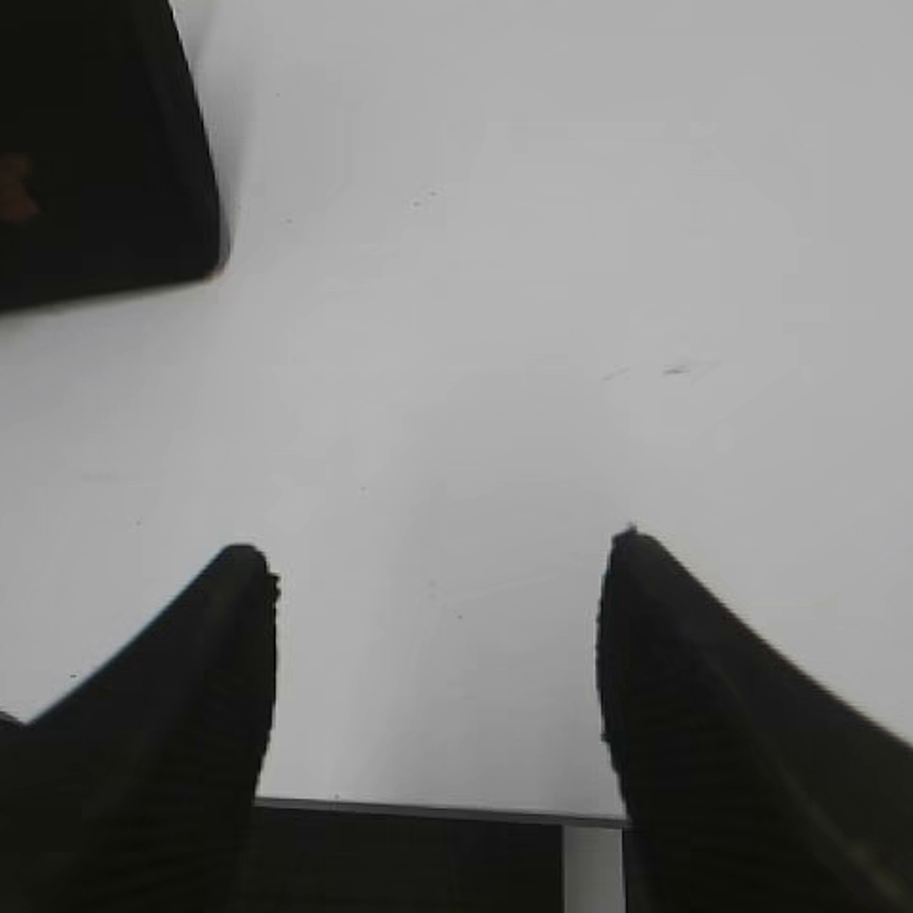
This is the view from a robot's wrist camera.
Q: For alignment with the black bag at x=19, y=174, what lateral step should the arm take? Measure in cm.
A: Something like 15 cm left.
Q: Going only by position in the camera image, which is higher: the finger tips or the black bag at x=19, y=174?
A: The black bag at x=19, y=174 is higher in the camera image.
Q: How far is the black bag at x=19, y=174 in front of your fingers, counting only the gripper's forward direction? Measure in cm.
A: Estimated 26 cm.
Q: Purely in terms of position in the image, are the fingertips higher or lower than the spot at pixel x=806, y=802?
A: In the image, the fingertips appear higher than the spot at pixel x=806, y=802.
